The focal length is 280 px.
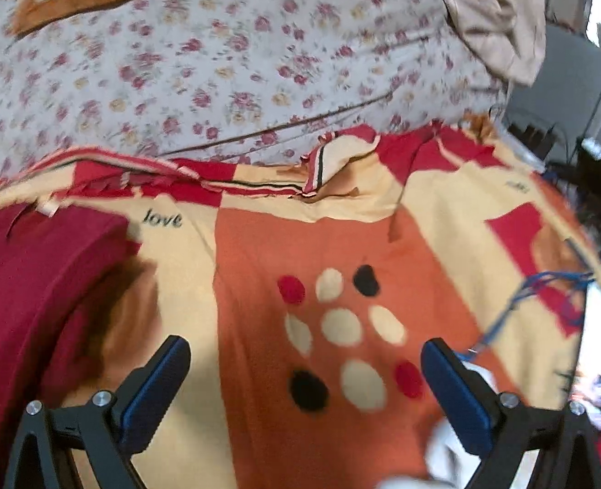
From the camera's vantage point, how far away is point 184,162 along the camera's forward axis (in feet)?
1.23

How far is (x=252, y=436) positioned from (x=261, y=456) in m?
0.01

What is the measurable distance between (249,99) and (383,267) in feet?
0.97

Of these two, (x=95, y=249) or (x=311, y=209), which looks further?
(x=311, y=209)

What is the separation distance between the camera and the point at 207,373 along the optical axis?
0.587 ft

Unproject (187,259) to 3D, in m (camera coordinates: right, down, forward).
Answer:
(-0.111, 0.014, 0.260)

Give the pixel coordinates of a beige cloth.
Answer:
(490, 5)

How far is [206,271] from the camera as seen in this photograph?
0.825ft

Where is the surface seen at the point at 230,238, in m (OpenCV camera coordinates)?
(-0.077, -0.007, 0.301)

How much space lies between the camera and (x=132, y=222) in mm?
288

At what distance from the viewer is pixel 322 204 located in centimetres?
35.3

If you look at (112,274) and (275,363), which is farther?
(112,274)

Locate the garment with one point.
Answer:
(9,293)

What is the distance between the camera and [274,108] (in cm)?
37.3

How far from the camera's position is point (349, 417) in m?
0.17

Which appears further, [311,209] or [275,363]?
[311,209]

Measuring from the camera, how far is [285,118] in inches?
14.92

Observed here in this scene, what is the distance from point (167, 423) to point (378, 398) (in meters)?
0.15

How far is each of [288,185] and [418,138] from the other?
20.7 cm
